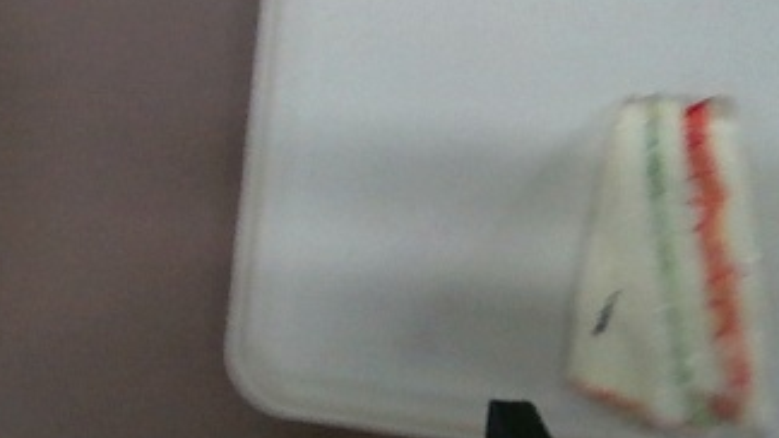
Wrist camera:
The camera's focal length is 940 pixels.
Width-wise, the sandwich at pixel [672, 265] comes in at 7.7 cm.
End to end, the sandwich at pixel [672, 265] spans about 15.0 cm.
From the tray at pixel [474, 148] to the sandwich at pixel [672, 265] it is 10.3 cm.
